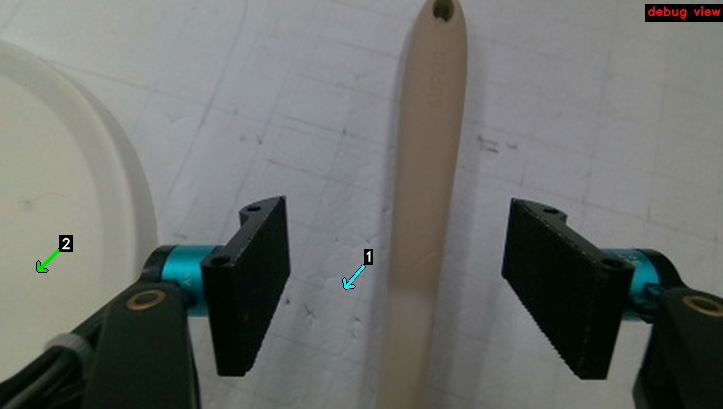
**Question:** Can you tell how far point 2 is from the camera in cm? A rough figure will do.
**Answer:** 12 cm

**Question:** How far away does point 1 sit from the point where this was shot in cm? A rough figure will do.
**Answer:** 13 cm

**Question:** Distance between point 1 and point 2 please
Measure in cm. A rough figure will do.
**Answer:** 10 cm

